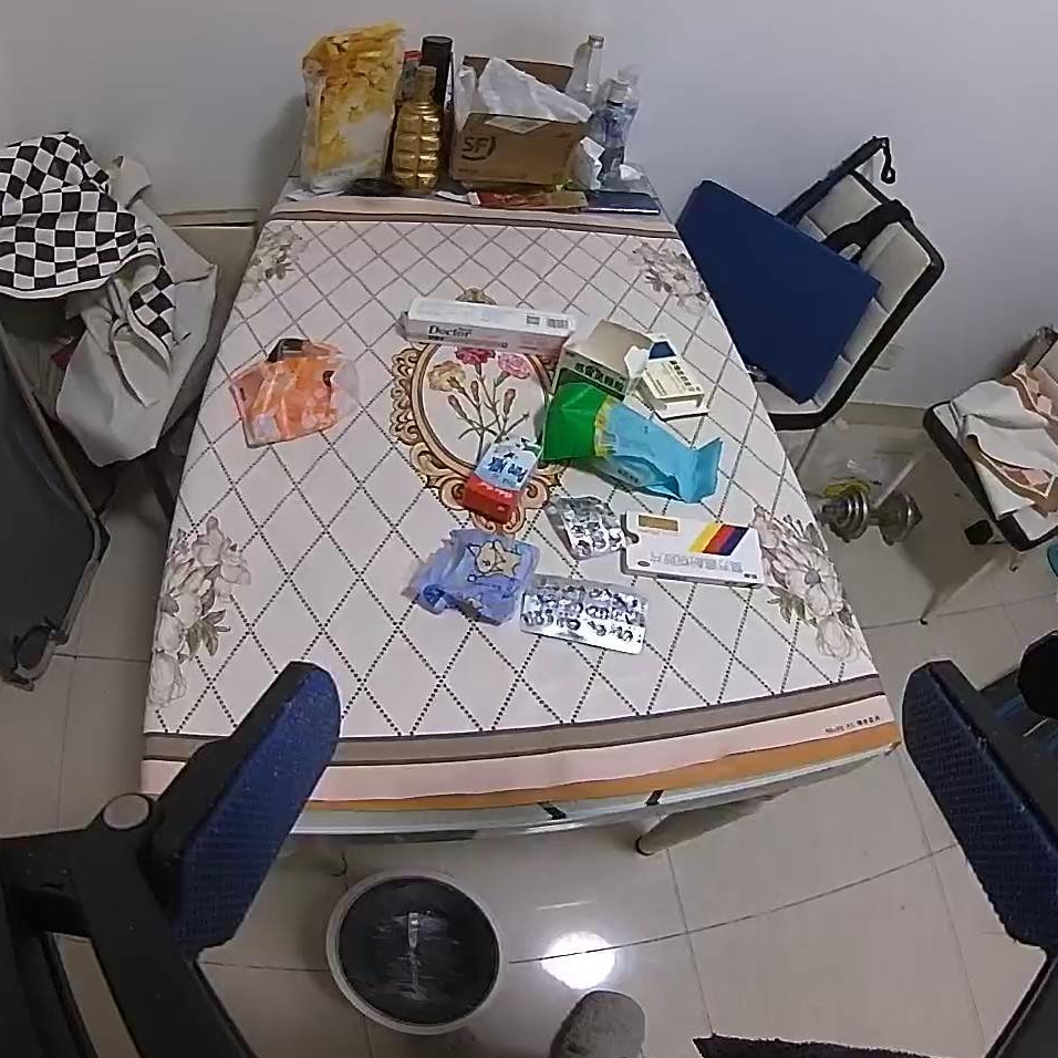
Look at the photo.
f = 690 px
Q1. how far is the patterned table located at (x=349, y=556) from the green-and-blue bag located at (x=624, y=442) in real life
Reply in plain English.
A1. ~294 mm

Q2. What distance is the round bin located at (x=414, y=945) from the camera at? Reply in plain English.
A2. Somewhere near 839 mm.

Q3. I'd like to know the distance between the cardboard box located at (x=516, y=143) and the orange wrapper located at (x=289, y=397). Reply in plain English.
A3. Approximately 551 mm.

